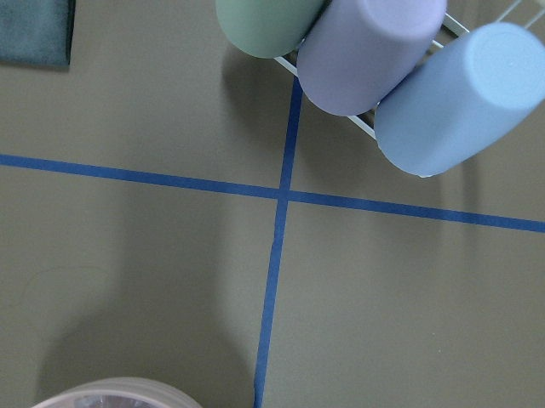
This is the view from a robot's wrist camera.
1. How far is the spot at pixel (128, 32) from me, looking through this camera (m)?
The spot at pixel (128, 32) sits about 0.371 m away.
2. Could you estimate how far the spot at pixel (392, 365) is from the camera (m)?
About 0.369 m from the camera.
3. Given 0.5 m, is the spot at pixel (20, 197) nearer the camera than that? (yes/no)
Yes.
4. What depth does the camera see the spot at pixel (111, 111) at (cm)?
37.0 cm from the camera.
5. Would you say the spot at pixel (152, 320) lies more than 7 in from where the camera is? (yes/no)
Yes.
